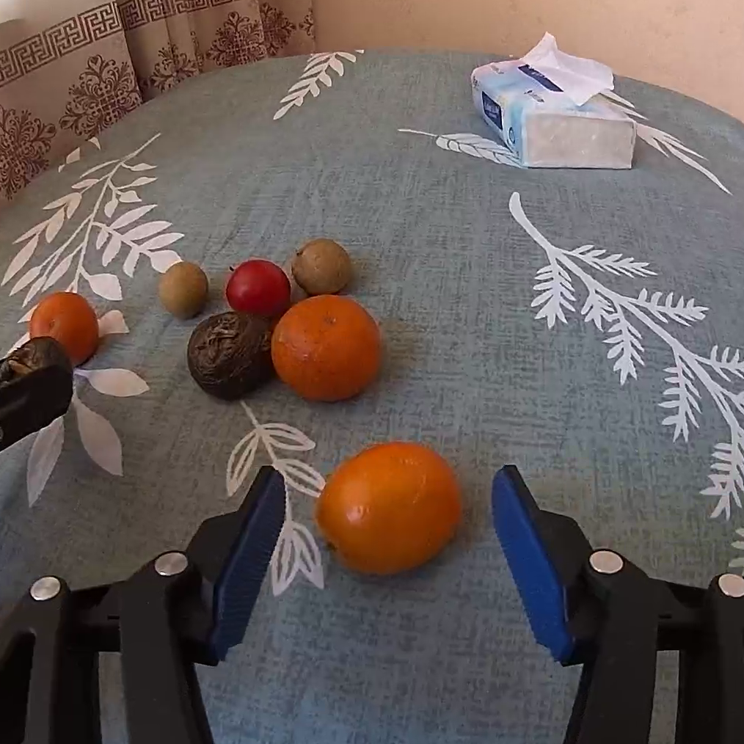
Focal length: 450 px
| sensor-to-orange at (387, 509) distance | 0.112 m |
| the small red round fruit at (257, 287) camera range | 0.187 m |
